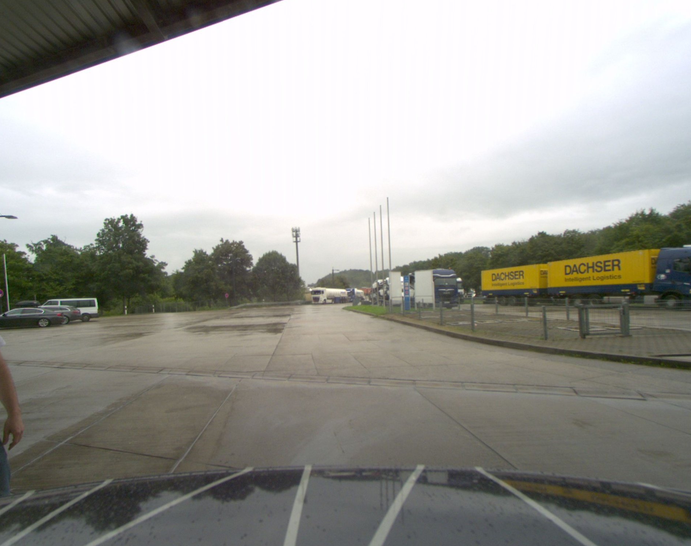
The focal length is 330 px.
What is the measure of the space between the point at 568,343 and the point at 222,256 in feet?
180

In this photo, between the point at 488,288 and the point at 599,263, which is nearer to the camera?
the point at 599,263

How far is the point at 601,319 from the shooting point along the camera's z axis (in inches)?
376

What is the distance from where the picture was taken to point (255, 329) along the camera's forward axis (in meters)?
16.5

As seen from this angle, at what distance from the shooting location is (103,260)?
1460 inches

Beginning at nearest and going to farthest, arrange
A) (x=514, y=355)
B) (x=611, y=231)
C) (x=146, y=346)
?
(x=514, y=355)
(x=146, y=346)
(x=611, y=231)

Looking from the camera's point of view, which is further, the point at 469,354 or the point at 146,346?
the point at 146,346

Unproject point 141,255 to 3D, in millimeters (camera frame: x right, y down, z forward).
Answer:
(-26725, -2335, 40693)

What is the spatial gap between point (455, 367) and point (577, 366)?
8.21 ft

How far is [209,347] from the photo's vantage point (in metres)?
10.6

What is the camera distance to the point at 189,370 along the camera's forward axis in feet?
23.8

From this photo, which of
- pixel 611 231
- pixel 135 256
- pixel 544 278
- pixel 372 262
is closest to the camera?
pixel 544 278

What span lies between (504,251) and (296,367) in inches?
2338

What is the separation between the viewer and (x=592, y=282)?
91.4 ft

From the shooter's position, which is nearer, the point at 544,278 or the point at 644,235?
the point at 544,278

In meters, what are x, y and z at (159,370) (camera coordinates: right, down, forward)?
(-4.43, 2.29, 7.26)

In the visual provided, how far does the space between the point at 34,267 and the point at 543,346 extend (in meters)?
48.0

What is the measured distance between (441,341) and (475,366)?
3.93 metres

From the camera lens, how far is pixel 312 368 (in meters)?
7.47

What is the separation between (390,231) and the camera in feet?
98.6

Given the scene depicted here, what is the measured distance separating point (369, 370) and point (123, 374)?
5.58 m

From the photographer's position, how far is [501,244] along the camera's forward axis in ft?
206

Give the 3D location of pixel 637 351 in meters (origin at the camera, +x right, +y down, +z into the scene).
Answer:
(6.58, 1.82, 8.30)
